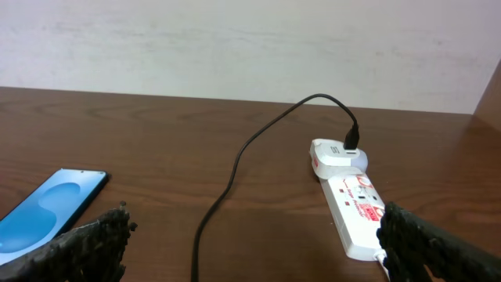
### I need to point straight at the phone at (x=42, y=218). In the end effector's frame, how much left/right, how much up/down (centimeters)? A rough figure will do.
Move 23 centimeters left and 12 centimeters down.

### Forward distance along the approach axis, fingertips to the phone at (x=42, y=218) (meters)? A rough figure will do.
0.14 meters forward.

